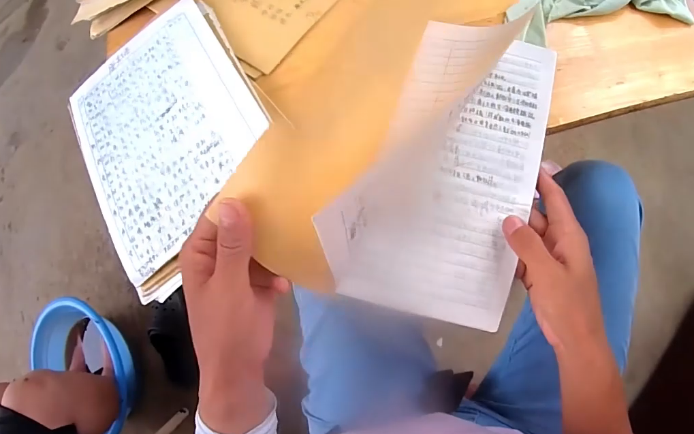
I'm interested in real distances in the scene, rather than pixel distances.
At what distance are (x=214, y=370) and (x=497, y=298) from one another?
218mm

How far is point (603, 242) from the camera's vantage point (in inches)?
13.60

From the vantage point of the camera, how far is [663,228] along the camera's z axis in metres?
0.737

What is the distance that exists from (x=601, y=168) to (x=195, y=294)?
15.31 inches

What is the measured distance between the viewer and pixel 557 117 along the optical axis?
31.9 cm

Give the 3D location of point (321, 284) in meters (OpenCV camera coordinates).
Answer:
(-0.016, 0.043, 0.267)

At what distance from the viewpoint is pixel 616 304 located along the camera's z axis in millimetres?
347

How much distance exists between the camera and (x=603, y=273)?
34.2 centimetres

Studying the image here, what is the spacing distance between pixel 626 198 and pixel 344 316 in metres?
0.325

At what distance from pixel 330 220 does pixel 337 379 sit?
0.298 metres

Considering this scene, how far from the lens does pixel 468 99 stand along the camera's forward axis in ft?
1.058

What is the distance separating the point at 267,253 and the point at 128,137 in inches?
9.49

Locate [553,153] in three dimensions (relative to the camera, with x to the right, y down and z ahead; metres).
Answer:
(0.465, -0.157, 0.862)

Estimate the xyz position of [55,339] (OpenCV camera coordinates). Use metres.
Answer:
(-0.778, 0.286, 0.866)

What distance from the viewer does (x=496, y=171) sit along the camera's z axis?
31.5 cm

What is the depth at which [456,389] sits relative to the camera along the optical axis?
50.3 cm

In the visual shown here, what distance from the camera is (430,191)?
12.31 inches
